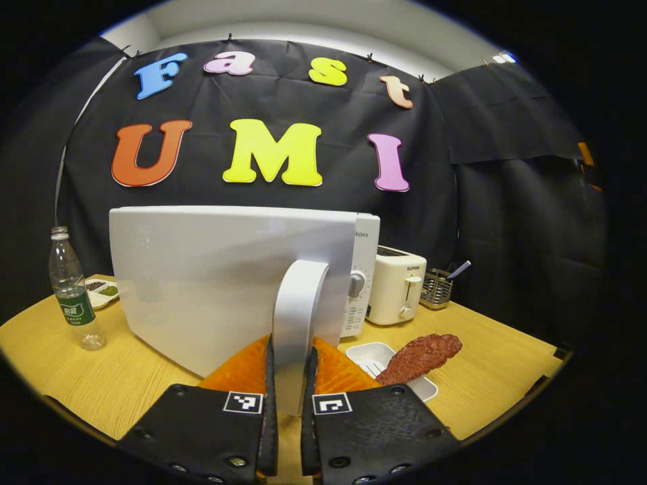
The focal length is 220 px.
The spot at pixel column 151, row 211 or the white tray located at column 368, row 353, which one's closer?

the spot at pixel column 151, row 211

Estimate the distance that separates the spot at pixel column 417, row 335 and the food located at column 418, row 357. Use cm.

17.4 centimetres

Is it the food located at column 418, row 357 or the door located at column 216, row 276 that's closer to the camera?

the door

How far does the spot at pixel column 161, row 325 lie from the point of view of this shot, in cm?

17.3 centimetres

